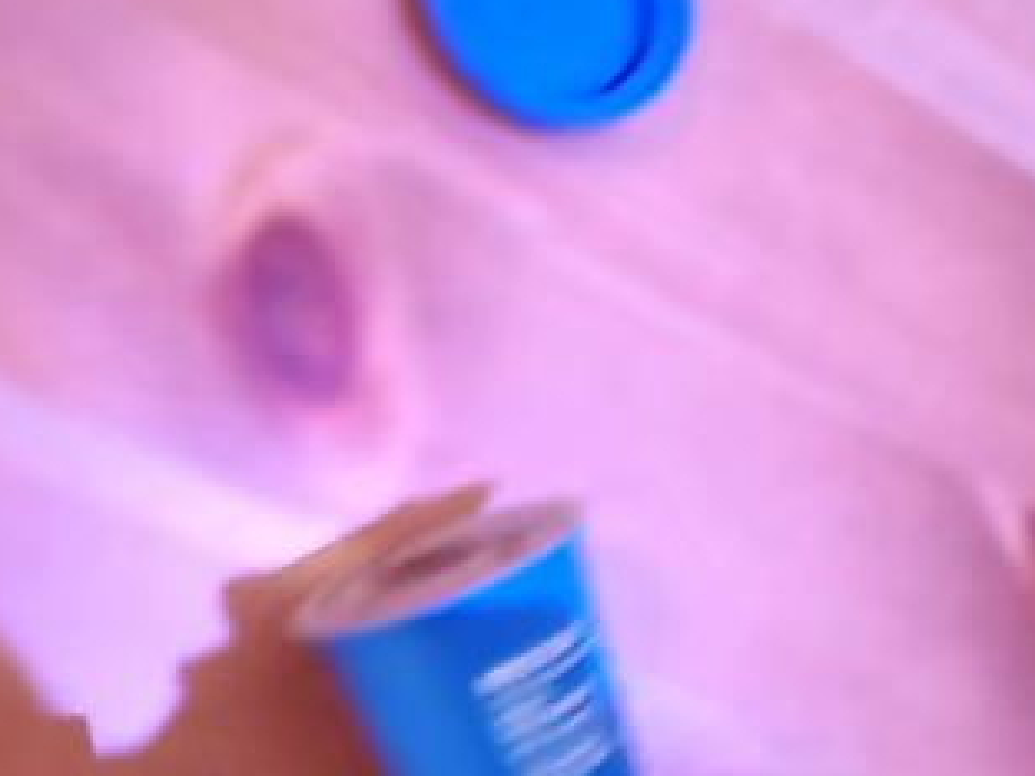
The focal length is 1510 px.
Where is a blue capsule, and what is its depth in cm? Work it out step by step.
Pixel: (485, 701)
Edge pixels: (386, 770), (601, 651)
Span in pixels = √((601 − 386)² + (770 − 651)²) = 246 px
Physical span ≈ 2.6 cm
Distance = focal length × physical span / span in pixels = 1510 × 2.6 / 246 = 16.0 cm
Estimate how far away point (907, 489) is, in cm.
21.3
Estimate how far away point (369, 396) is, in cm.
18.3
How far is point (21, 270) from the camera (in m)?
0.17
